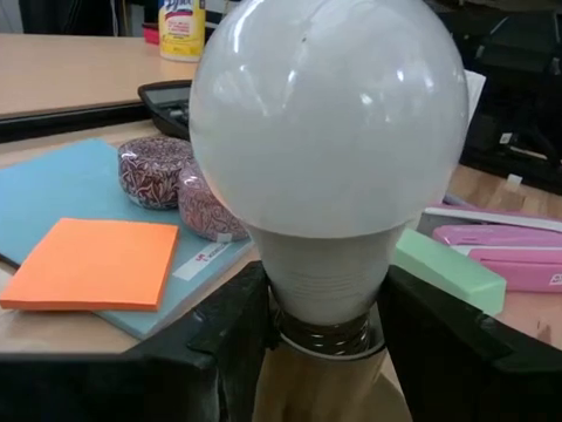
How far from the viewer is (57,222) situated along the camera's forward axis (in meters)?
0.238

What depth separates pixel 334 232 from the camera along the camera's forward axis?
6.9cm

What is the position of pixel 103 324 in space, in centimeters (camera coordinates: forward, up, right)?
(18.7, -5.6, -8.9)

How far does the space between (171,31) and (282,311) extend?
3.166 feet

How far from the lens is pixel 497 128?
0.468 meters

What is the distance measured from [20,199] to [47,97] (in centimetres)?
31.0

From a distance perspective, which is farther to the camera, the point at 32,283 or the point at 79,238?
the point at 79,238

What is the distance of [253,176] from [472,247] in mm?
222

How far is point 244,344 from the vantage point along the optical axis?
0.073 metres

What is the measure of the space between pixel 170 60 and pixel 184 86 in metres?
0.497

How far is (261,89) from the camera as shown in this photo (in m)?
0.063

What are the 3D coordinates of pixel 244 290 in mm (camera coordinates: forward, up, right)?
(85, -18, -8)

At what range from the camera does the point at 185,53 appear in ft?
3.056

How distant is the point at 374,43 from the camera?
0.061 meters

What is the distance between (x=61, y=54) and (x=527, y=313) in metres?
0.952

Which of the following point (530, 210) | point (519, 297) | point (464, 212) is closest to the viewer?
point (519, 297)

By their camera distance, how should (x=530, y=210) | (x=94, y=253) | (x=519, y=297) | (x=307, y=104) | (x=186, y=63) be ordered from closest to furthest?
1. (x=307, y=104)
2. (x=94, y=253)
3. (x=519, y=297)
4. (x=530, y=210)
5. (x=186, y=63)

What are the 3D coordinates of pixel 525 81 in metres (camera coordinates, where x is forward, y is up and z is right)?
(0.423, 0.145, 0.272)

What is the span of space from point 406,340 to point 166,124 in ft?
1.328

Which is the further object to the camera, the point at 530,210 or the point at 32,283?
the point at 530,210

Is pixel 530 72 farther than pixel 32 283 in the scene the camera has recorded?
Yes

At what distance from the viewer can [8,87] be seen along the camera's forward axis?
0.533 metres

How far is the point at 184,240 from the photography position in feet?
0.817
